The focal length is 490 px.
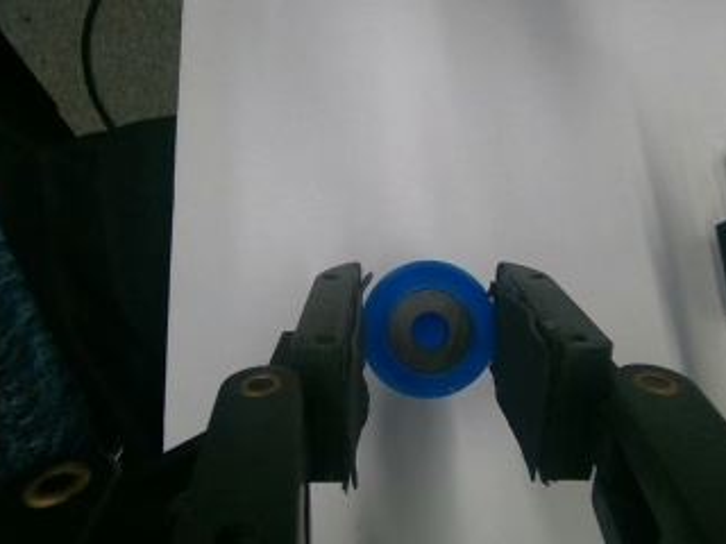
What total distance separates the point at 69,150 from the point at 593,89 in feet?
0.81

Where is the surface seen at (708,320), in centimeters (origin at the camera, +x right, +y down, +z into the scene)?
(9.4, 1.3, 12.8)

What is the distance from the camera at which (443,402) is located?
0.13 meters

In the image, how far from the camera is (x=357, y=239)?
0.14 meters

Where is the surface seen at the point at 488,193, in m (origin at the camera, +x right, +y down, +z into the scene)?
(0.036, -0.022, 0.139)

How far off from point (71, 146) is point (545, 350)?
0.895 feet

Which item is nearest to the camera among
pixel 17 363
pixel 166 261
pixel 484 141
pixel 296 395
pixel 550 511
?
pixel 296 395

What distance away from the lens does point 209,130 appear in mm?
148

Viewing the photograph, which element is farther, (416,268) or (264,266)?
(264,266)

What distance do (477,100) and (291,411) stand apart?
116mm

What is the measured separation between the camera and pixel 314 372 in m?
0.07

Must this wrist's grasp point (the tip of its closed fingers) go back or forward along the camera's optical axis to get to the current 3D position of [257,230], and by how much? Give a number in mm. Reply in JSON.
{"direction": "forward", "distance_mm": 28}

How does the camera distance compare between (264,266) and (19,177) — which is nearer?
(264,266)

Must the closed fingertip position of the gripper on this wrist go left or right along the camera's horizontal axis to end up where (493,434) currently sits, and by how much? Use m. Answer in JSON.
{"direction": "right", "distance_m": 0.019}

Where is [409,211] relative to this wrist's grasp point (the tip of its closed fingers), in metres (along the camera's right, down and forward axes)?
(-0.001, -0.023, 0.027)

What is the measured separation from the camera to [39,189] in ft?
0.80

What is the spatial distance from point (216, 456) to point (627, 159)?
0.14 metres

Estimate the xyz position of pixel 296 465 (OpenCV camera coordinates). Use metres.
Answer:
(-0.007, 0.022, 0.055)

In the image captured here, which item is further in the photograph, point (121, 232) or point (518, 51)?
point (121, 232)

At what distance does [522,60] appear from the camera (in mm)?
148

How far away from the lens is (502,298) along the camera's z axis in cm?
9.1

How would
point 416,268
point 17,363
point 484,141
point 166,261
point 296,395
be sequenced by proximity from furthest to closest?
point 166,261 → point 17,363 → point 484,141 → point 416,268 → point 296,395

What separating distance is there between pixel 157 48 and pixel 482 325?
1024 millimetres

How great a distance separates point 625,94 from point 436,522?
0.436 ft

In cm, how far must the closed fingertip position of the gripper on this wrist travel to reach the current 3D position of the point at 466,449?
4.2

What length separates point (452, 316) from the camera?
95 mm

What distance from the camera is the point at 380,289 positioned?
0.10 meters
